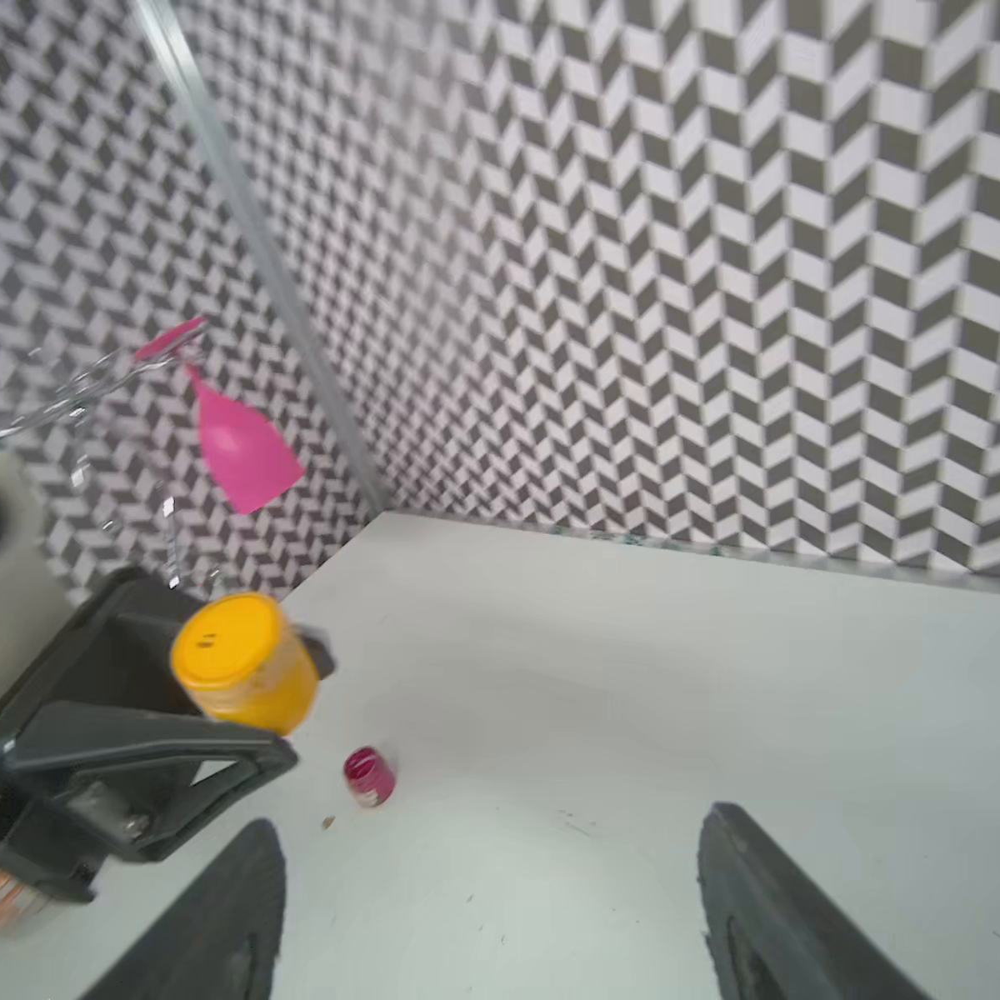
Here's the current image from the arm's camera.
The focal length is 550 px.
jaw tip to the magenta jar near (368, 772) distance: 0.37 m.
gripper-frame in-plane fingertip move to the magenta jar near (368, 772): Left by 0.08 m, then down by 0.27 m.
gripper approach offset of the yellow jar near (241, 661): 0.06 m.
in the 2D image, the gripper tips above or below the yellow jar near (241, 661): Below.
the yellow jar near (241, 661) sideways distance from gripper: Left by 0.07 m.
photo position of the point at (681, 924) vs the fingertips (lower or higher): Lower.
